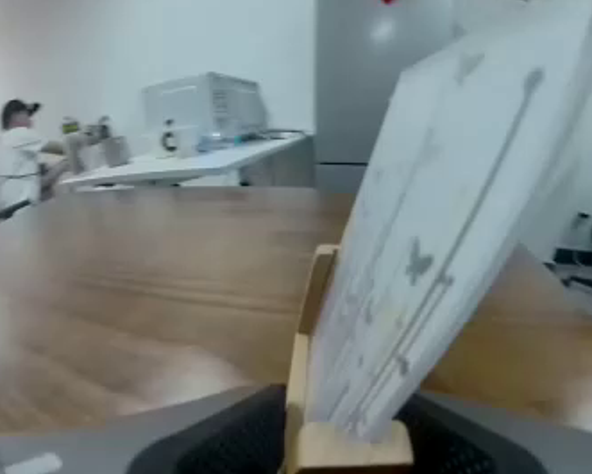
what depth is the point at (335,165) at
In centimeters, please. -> 111.7 cm.
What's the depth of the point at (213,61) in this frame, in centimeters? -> 162.8 cm.
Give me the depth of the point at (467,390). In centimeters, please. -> 11.5 cm.
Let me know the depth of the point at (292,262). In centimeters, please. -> 25.0 cm.
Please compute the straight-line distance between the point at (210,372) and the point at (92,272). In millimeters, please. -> 205 mm.
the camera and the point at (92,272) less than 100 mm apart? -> No.
